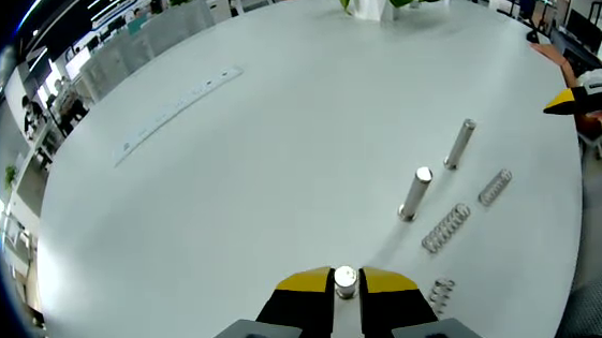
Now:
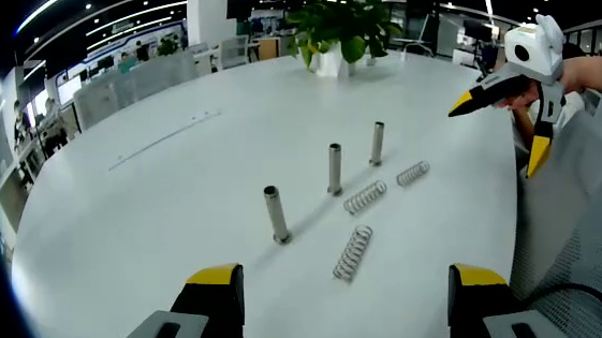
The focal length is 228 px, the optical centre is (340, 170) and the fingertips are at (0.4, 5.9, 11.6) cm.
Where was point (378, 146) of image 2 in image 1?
[459, 149]
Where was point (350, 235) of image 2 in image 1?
[433, 284]
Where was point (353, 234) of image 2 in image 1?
[437, 285]
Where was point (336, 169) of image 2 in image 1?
[415, 196]
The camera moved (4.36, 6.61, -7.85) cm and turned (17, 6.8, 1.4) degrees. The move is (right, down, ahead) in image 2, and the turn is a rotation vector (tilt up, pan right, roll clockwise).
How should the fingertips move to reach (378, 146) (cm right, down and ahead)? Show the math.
Same point in image 1: (459, 149)
Lens distortion: noticeable, but triangulation still works here
Without the rotation = (459, 149) rotated by (-17, -6.8, -1.4) degrees = (428, 214)
Parallax in y = 214 − 146 = 68 px
Pixels from centre = 214 − 170 = 44 px
Depth = (focal length × move down − pixels from centre × move ahead) / parallax = (228 × 6.61 − 44 × (-7.85)) / 68 = (1507.08 − (-345.4)) / 68 = 1852.48 / 68 = 27.2 cm
Right of the camera = (x − centre x) × depth / focal length = (378 − 340) × 27.2 / 228 = 4.5 cm
Down from the camera = (y − centre y) × depth / focal length = (146 − 170) × 27.2 / 228 = -2.9 cm
From the fingertips = (right, down, depth) − fingertips = (4.5, -2.9, 27.2) − (0.4, 5.9, 11.6) = (4.1, -8.8, 15.6) cm
Between the fingers? no
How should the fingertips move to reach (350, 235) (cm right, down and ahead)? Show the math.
Same point in image 1: (433, 284)
Lens distortion: too large to triangulate
Estimated depth ≈ 20.3 cm
Right of the camera ≈ 0.9 cm
Down from the camera ≈ 6.0 cm
From the fingertips = (right, down, depth) − fingertips = (0.9, 6.0, 20.3) − (0.4, 5.9, 11.6) = (0.5, 0.1, 8.7) cm
Between the fingers? no
